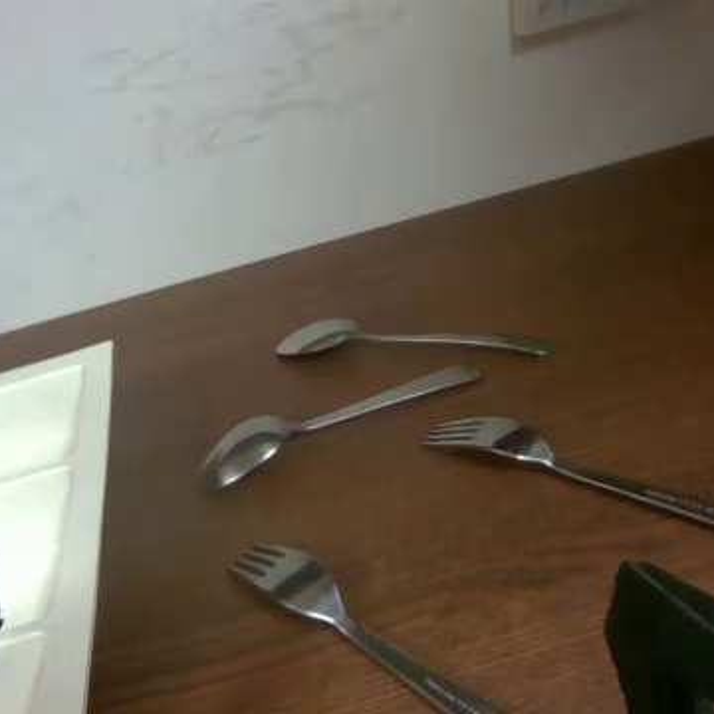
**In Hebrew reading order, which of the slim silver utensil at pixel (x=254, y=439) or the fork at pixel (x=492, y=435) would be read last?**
the slim silver utensil

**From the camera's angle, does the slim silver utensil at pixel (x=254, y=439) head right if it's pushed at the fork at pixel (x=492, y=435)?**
yes

